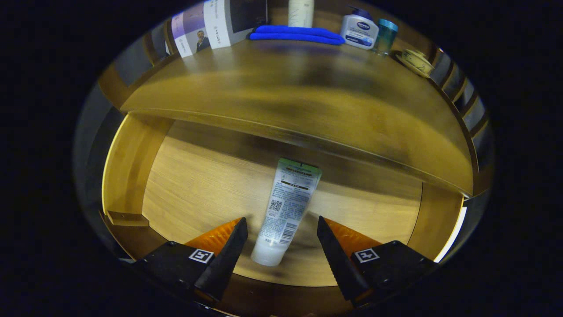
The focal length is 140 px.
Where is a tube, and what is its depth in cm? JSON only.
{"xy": [286, 211], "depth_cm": 15.2}
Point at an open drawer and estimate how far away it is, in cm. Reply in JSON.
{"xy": [193, 185], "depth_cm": 18.1}
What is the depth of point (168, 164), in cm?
19.0
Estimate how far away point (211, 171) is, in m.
0.19
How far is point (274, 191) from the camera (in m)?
0.16
